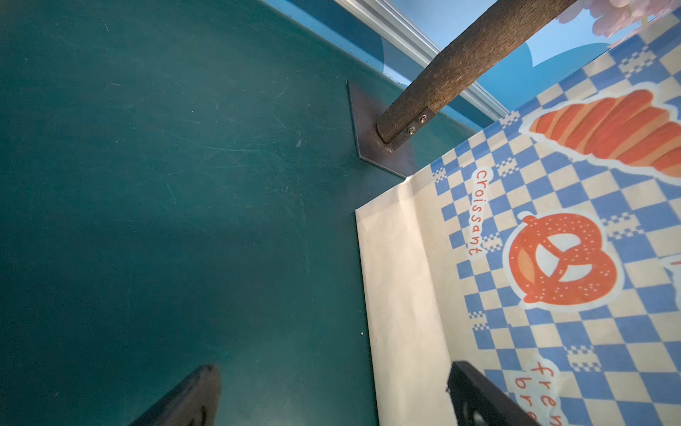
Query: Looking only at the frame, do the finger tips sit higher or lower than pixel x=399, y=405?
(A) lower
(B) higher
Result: B
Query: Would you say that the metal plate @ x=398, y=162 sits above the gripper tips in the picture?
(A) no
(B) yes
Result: B
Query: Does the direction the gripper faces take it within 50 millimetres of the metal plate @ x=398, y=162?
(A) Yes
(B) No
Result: B
